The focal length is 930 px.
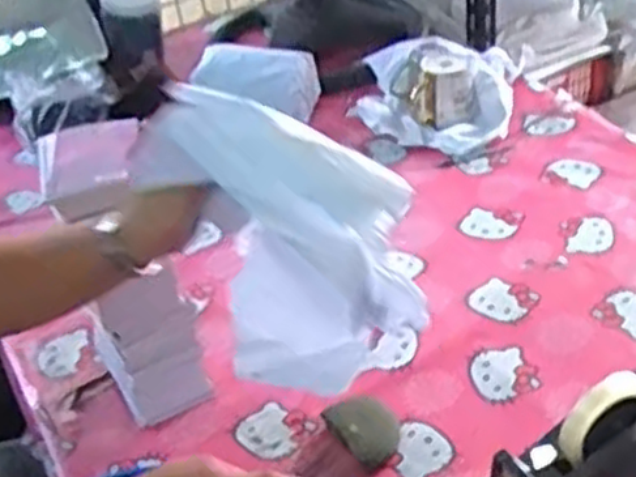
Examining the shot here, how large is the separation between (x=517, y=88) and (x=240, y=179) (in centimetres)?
102.9

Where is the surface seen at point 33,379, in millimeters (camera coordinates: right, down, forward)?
(-348, 176, 1189)

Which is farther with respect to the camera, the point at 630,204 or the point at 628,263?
the point at 630,204

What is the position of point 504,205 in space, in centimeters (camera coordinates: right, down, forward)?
(28.1, -4.9, 139.4)

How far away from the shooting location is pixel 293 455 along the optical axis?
1.007 m

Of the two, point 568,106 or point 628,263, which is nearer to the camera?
point 628,263

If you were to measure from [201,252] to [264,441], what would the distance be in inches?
16.75

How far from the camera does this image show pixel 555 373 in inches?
40.86

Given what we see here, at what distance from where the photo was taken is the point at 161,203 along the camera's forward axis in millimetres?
787

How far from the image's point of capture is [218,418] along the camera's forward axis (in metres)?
1.099

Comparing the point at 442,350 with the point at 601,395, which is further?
the point at 442,350

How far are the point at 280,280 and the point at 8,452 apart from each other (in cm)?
55.4

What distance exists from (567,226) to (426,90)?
1.288 ft

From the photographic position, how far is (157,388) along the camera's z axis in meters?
1.066

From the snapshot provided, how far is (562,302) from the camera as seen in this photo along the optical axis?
1146 mm

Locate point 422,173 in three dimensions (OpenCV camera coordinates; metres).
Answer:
(0.167, -0.103, 1.491)

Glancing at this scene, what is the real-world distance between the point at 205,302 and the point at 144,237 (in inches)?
17.83

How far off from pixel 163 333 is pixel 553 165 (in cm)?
71.3

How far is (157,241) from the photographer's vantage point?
0.799 metres

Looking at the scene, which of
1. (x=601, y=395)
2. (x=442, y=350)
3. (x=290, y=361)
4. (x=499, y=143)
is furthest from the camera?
(x=499, y=143)

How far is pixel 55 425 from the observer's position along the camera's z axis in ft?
3.620

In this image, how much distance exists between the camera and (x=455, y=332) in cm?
113.1

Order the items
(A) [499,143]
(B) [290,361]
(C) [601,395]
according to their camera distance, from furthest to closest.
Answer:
(A) [499,143], (B) [290,361], (C) [601,395]
